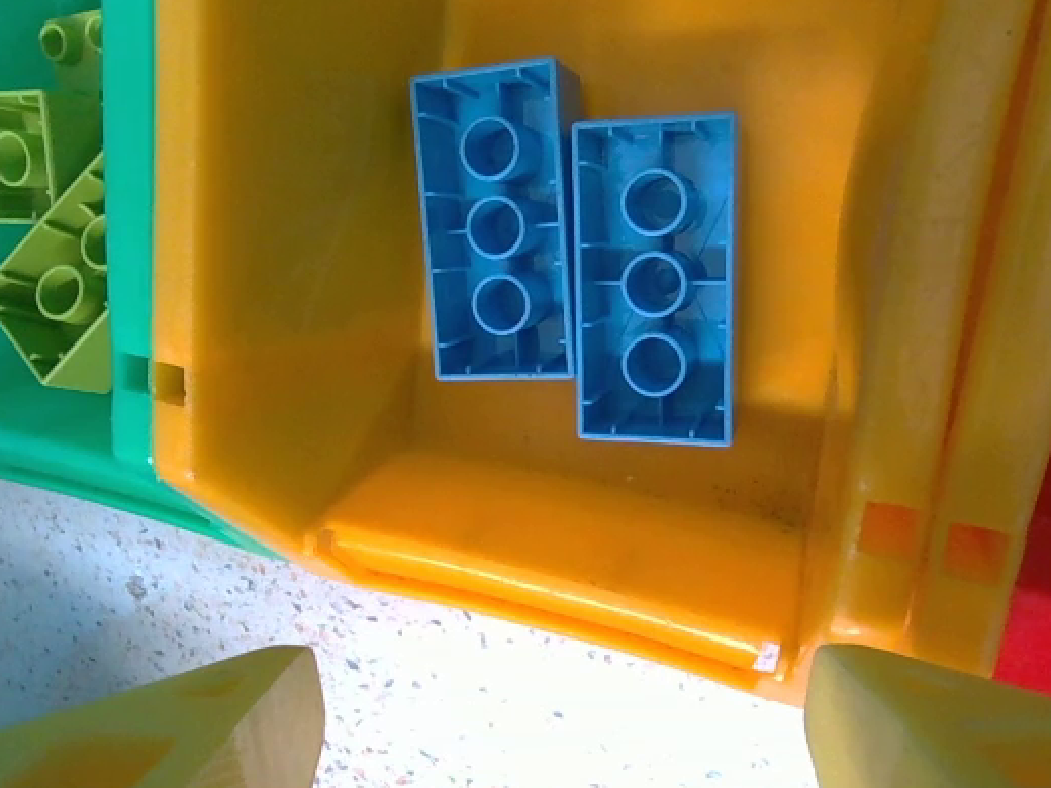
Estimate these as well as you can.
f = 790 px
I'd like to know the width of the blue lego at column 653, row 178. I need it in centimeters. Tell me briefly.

Close to 3.1 centimeters.

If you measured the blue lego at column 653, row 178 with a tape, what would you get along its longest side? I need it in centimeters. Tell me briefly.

It comes to about 6.3 centimeters.

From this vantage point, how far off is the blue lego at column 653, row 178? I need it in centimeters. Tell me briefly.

It's 15.5 centimeters away.

